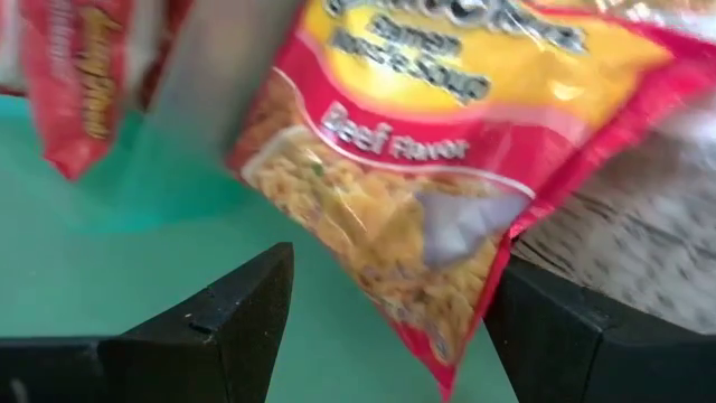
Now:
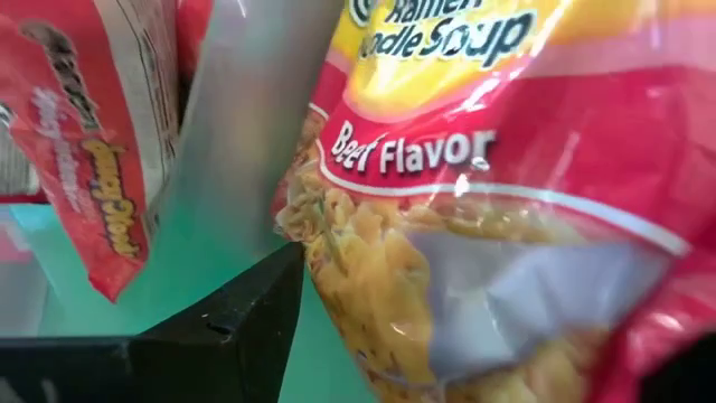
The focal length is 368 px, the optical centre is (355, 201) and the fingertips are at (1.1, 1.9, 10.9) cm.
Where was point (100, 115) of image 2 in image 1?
out of view
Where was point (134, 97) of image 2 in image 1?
out of view
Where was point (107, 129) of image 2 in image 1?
[112, 1]
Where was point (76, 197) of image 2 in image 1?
[61, 64]
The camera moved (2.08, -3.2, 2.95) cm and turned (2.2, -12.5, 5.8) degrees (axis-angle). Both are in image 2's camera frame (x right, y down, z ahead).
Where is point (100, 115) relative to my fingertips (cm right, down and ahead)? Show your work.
Match in image 1: out of view, so can't triangulate
Estimated depth: about 10.4 cm
Right of the camera = (x - centre x) * depth / focal length = (100 - 355) * 10.4 / 368 = -7.2 cm
Down from the camera = (y - centre y) * depth / focal length = (115 - 201) * 10.4 / 368 = -2.4 cm
From the fingertips = (right, down, depth) - fingertips = (-7.2, -2.4, 10.4) - (1.1, 1.9, 10.9) = (-8.3, -4.3, -0.5) cm
Between the fingers? no
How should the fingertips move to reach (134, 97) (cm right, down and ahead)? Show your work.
Match in image 1: out of view, so can't triangulate
Estimated depth: about 10.5 cm
Right of the camera = (x - centre x) * depth / focal length = (134 - 355) * 10.5 / 368 = -6.3 cm
Down from the camera = (y - centre y) * depth / focal length = (97 - 201) * 10.5 / 368 = -3.0 cm
From the fingertips = (right, down, depth) - fingertips = (-6.3, -3.0, 10.5) - (1.1, 1.9, 10.9) = (-7.4, -4.9, -0.4) cm
Between the fingers? no
